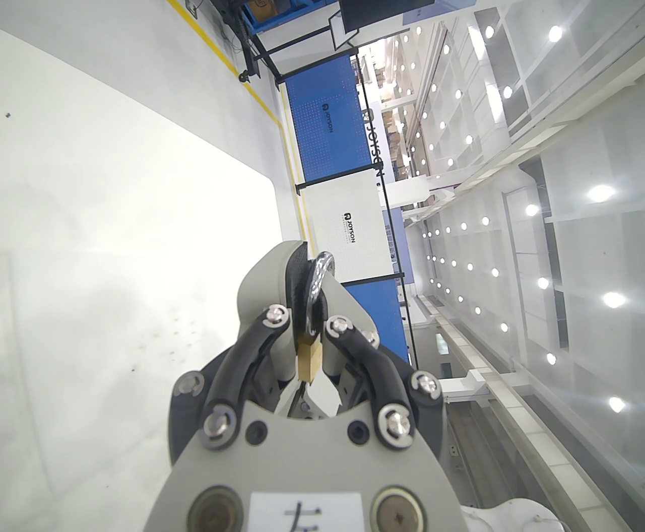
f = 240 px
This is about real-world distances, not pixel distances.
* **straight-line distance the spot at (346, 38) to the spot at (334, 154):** 1.12 m.
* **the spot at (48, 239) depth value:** 0.19 m.
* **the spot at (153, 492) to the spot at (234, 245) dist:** 0.37 m.
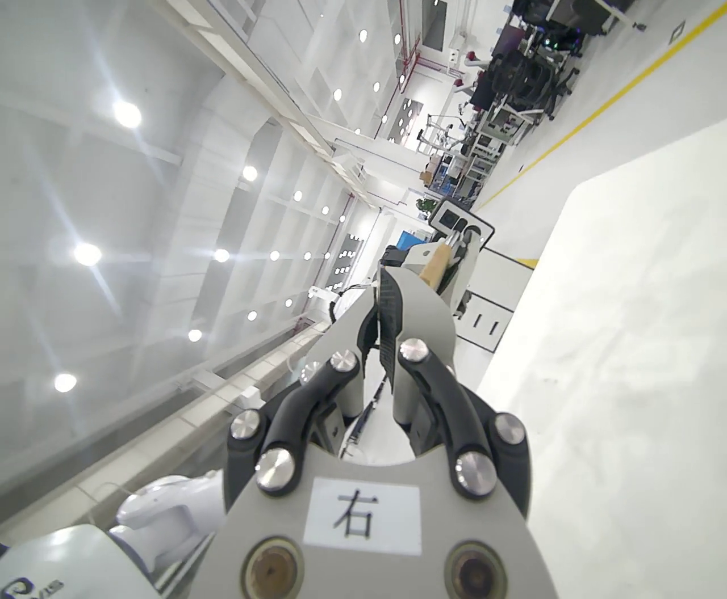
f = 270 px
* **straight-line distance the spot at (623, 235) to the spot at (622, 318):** 0.13 m.
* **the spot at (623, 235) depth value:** 0.35 m.
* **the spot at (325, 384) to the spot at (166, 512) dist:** 0.66 m.
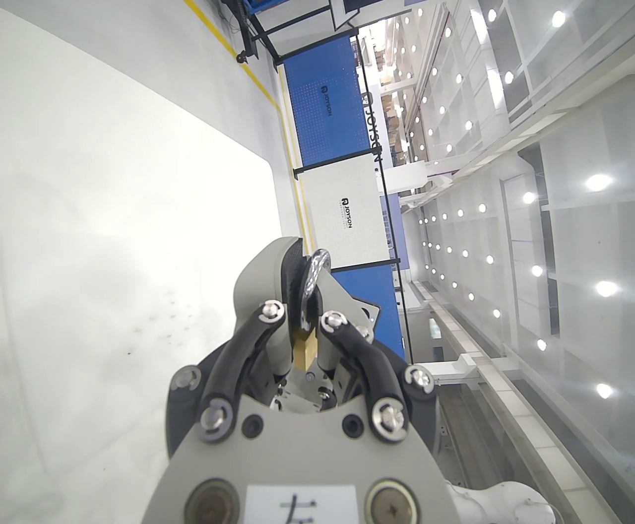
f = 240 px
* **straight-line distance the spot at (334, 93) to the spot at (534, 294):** 5.95 m.
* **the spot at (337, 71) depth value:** 2.75 m.
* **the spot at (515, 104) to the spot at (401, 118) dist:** 3.34 m.
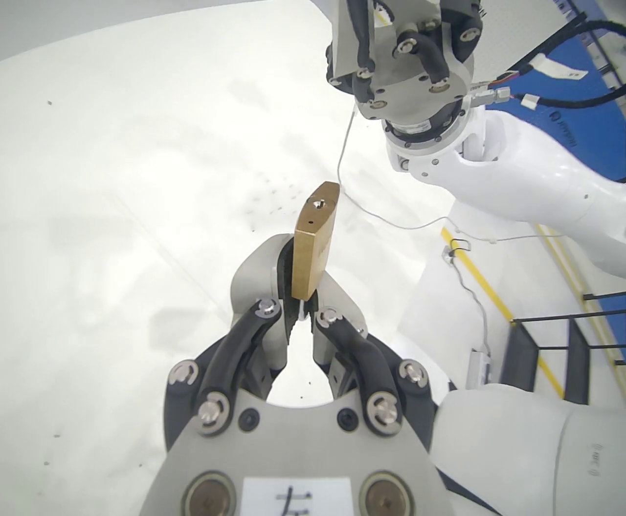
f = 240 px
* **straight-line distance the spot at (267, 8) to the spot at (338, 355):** 0.60 m.
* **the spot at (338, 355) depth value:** 0.08 m.
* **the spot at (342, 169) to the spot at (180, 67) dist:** 0.27 m.
